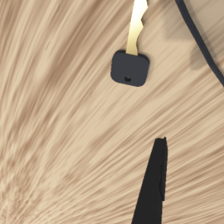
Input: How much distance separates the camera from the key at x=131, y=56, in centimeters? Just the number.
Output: 12.2
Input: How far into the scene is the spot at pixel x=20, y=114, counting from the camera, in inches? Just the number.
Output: 7.4
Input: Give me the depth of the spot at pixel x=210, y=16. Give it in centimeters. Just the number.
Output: 9.8
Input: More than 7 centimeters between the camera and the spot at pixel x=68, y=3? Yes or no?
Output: Yes.
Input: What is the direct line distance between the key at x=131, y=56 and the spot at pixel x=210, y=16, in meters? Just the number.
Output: 0.045
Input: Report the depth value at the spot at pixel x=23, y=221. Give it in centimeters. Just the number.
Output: 47.1
